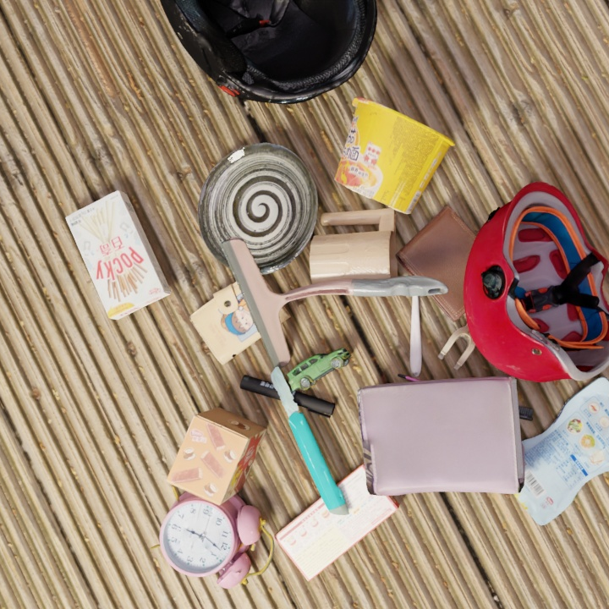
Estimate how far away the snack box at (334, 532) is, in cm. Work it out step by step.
Edge pixels: (298, 570), (389, 497)
Real span ≈ 15.6 cm
Span in the image = √((389 - 298)² + (570 - 497)²) = 117 px
Focal length ≈ 780 px
Depth = focal length × real span / span in the image = 780 × 15.6 / 117 = 104.0 cm
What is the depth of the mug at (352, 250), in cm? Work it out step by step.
Edge pixels: (309, 246), (397, 246)
Real span ≈ 11.6 cm
Span in the image = 397 - 309 = 88 px
Depth = focal length × real span / span in the image = 780 × 11.6 / 88 = 102.8 cm
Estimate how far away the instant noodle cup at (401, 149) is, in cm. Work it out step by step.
Edge pixels: (354, 99), (453, 146)
Real span ≈ 14.0 cm
Span in the image = √((453 - 354)² + (146 - 99)²) = 110 px
Depth = focal length × real span / span in the image = 780 × 14.0 / 110 = 99.3 cm
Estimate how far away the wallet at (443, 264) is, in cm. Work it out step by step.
Edge pixels: (401, 248), (464, 314)
Real span ≈ 12.0 cm
Span in the image = √((464 - 401)² + (314 - 248)²) = 91 px
Depth = focal length × real span / span in the image = 780 × 12.0 / 91 = 102.9 cm
